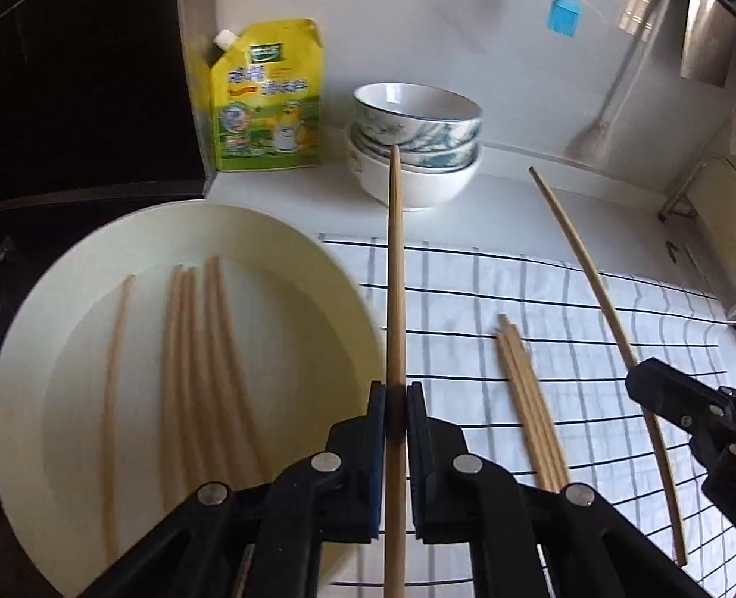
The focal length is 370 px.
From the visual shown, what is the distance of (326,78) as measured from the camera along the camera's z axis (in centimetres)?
34.8

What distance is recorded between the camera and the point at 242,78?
32.6 centimetres

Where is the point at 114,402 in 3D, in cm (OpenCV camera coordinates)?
(-18.6, 7.4, 21.1)

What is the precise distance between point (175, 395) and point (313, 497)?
0.198m

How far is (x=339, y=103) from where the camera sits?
0.372 metres

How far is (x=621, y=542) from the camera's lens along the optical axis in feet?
0.147

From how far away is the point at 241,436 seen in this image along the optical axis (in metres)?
0.212

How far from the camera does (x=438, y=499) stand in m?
0.069

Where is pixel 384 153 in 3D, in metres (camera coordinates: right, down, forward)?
(0.013, -0.126, 0.298)

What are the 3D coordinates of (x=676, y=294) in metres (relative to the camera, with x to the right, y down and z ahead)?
(0.353, -0.005, 0.310)

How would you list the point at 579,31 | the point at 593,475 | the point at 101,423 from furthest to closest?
the point at 579,31, the point at 593,475, the point at 101,423

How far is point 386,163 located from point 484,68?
0.180 metres

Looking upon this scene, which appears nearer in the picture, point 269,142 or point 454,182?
point 454,182

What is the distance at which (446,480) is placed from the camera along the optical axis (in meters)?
0.073

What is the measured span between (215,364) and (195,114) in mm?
252

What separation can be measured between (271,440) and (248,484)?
0.108 feet

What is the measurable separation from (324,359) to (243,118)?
287 millimetres

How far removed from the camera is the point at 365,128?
0.292 m

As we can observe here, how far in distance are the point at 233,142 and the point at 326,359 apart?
0.932ft

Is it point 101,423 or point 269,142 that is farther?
point 269,142

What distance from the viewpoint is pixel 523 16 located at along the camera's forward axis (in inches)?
10.72

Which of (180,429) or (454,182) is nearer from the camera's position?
(180,429)

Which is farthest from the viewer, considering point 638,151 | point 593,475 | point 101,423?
point 638,151
